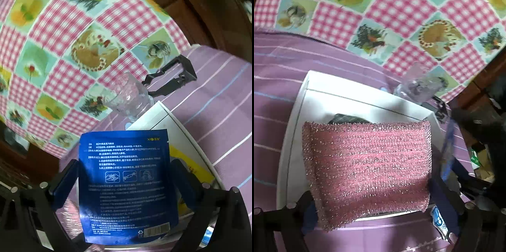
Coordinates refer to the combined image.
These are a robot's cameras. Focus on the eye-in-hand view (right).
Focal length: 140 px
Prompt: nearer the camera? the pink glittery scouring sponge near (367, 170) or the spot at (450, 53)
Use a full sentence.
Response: Between the pink glittery scouring sponge near (367, 170) and the spot at (450, 53), the lens is nearest to the pink glittery scouring sponge near (367, 170).

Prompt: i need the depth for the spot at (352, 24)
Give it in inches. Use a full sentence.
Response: Relative to the camera, the spot at (352, 24) sits at a depth of 11.3 inches.

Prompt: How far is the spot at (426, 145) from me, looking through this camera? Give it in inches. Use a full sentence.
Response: The range from the camera to the spot at (426, 145) is 4.4 inches.

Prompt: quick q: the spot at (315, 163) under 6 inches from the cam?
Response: Yes

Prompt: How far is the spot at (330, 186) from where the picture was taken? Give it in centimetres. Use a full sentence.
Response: From where the picture was taken, the spot at (330, 186) is about 8.3 centimetres away.

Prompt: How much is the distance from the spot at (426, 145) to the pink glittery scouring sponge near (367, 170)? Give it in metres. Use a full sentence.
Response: Measured point to point, the spot at (426, 145) and the pink glittery scouring sponge near (367, 170) are 0.053 metres apart.

